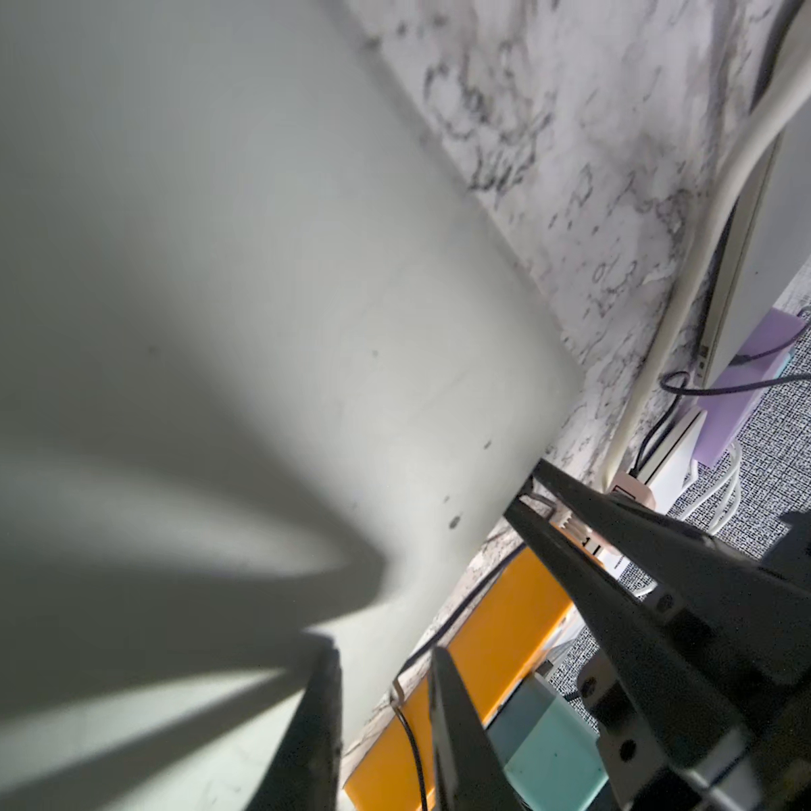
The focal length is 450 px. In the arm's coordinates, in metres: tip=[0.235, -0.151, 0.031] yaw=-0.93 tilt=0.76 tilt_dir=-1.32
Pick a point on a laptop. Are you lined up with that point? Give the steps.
Laptop: at (63, 281)
Going straight down, the gripper lands at: (353, 642)
Offset right in the image ≈ -0.021 m
Offset up in the image ≈ 0.086 m
Image right, in the arm's axes = (cos(yaw), sin(yaw)) = (cos(-0.93), sin(-0.93)) = (0.598, -0.802)
Image up, in the arm's axes = (-sin(yaw), cos(yaw)) = (0.802, 0.598)
Move = offset right · image right + offset up · image up = -0.021 · (0.598, -0.802) + 0.086 · (0.802, 0.598) = (0.056, 0.068) m
New position = tip + move = (0.235, -0.151) + (0.056, 0.068) = (0.291, -0.083) m
Length of the move = √(0.056² + 0.068²) = 0.088 m
Lined up (within 0.02 m)? 0.088 ≥ 0.02, so no
